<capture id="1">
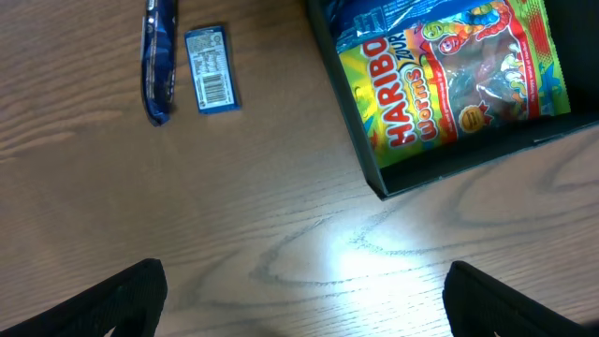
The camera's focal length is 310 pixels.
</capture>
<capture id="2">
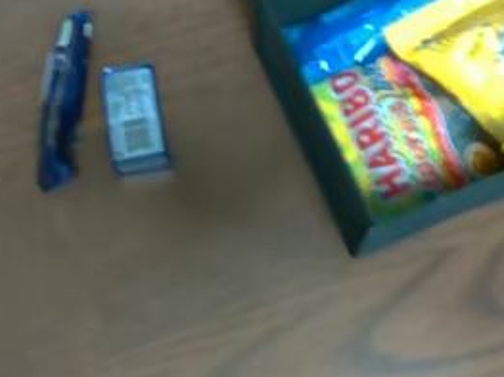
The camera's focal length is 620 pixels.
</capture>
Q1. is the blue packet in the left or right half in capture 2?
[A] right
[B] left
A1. [A] right

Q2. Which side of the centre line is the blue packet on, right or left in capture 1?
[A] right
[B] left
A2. [B] left

